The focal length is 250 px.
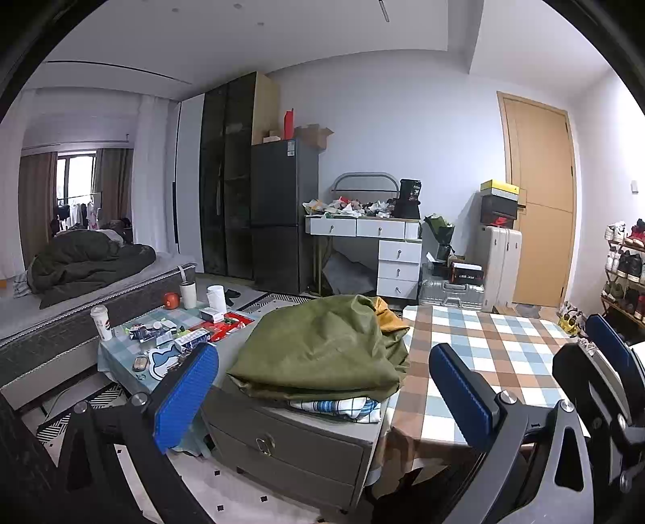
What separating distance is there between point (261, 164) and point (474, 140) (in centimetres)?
182.3

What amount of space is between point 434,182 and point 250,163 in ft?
5.046

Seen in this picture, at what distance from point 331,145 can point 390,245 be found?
1.103m

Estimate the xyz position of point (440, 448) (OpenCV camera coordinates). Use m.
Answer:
(0.145, 0.215, 0.217)

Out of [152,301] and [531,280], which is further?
[531,280]

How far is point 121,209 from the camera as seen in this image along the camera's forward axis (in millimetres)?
2513

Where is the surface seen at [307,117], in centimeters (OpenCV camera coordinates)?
(-12.7, -146.5, 204.6)

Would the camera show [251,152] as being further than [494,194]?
Yes

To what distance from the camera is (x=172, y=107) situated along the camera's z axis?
2.227 metres

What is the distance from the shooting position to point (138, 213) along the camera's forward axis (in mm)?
2230

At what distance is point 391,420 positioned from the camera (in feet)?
0.877

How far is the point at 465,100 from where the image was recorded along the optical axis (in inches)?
59.70

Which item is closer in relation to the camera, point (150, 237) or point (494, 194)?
point (494, 194)

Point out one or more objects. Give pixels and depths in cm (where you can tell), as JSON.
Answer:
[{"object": "white desk", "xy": [383, 250], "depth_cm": 165.0}, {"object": "blue-checked cloth", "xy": [342, 406], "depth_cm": 25.4}, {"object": "low table", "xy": [121, 354], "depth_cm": 45.0}, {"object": "checked cloth", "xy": [504, 346]}, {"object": "grey drawer chest", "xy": [282, 443]}, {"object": "bed", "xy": [80, 282]}]

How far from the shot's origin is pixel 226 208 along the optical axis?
6.905ft

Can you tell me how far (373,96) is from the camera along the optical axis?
179.6cm

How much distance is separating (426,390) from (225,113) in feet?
8.481

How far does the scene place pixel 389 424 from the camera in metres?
0.262
